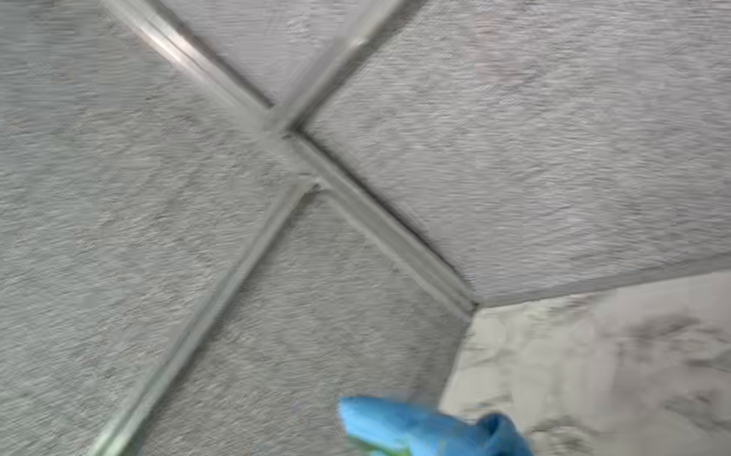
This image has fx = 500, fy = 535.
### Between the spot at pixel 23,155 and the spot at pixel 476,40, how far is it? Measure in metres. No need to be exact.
In the real scene, the spot at pixel 476,40 and the spot at pixel 23,155 are separated by 0.58m, point to point.

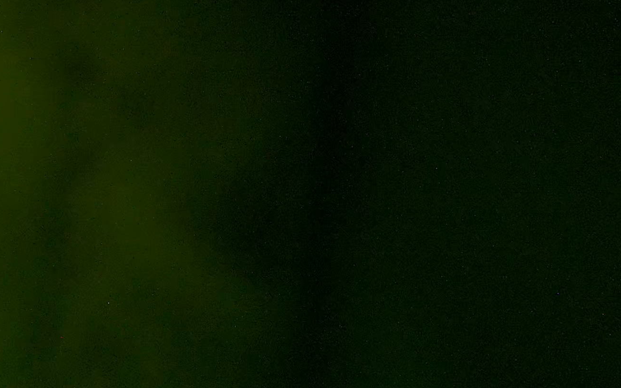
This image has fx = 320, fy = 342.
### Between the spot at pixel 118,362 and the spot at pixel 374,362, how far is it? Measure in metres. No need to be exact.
In the real scene, the spot at pixel 374,362 and the spot at pixel 118,362 are separated by 0.02m, point to point.

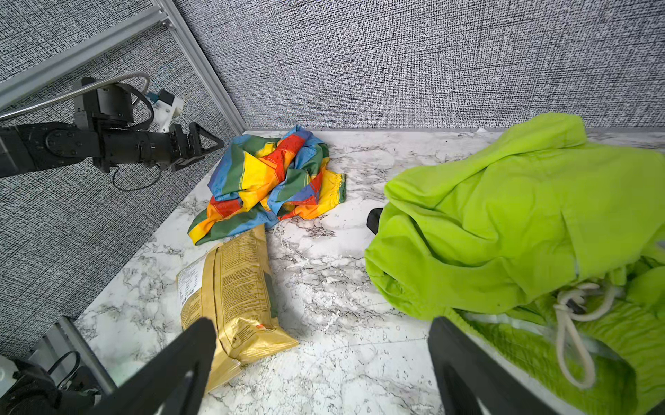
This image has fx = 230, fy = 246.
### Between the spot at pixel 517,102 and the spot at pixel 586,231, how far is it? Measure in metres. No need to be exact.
In the real scene, the spot at pixel 586,231 and the spot at pixel 517,102 are separated by 0.40m, point to point.

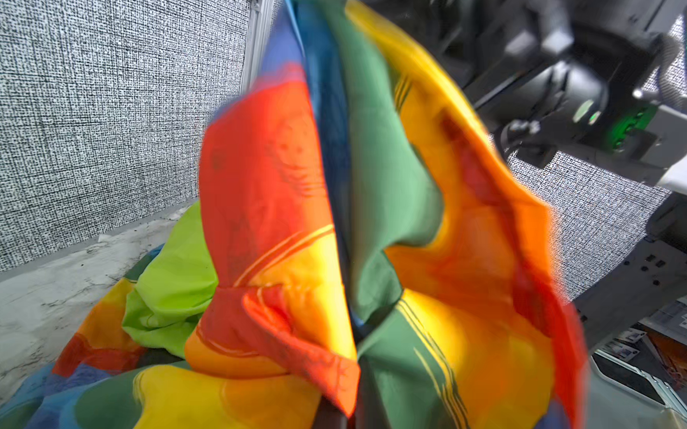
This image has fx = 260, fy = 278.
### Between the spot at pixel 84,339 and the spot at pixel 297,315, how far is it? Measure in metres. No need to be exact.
In the real scene, the spot at pixel 297,315 and the spot at pixel 84,339 are separated by 0.39m, point to point.

